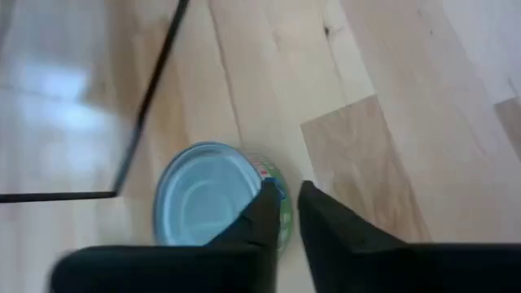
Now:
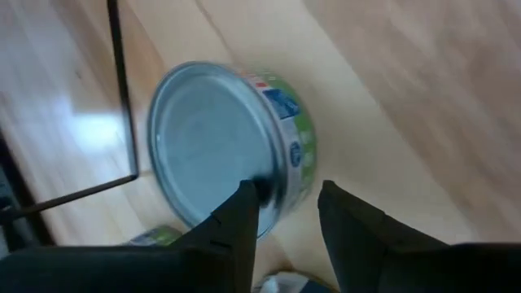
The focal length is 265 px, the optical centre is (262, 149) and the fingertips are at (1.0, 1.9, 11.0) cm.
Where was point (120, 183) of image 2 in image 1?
[96, 197]
